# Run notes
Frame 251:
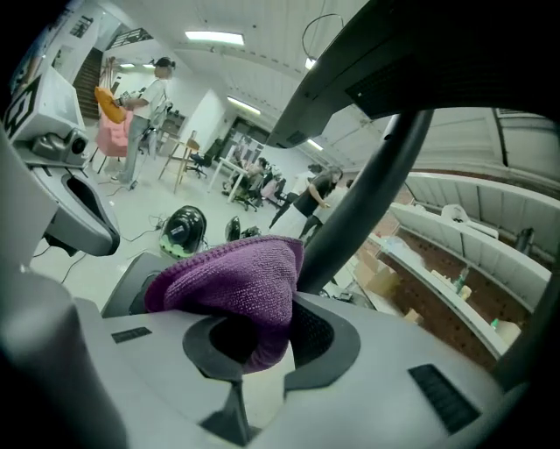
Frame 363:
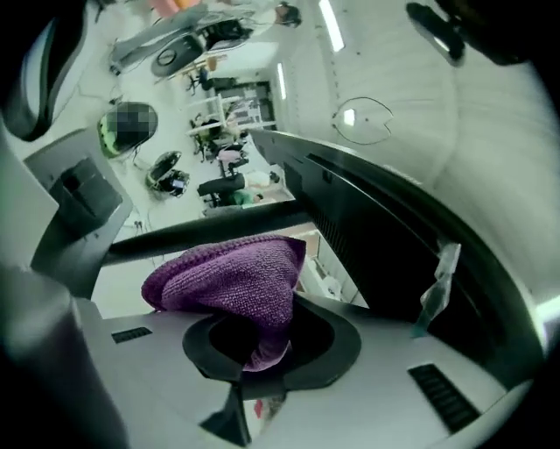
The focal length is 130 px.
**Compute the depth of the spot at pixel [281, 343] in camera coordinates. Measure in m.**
0.070

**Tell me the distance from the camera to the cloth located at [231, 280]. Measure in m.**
0.071

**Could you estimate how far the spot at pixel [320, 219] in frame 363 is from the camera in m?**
0.121

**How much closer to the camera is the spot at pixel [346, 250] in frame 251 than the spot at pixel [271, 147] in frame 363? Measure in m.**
0.095

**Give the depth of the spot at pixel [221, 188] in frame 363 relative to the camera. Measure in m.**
2.320

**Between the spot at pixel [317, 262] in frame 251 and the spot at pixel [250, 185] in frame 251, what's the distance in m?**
3.074

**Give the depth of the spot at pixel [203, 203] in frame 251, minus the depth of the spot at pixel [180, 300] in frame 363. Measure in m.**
2.047

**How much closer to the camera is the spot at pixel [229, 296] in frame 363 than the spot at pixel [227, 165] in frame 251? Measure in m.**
2.425

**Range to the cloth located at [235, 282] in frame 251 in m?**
0.068

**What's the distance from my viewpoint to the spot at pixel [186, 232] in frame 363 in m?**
0.204

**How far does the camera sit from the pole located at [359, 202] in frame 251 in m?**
0.134

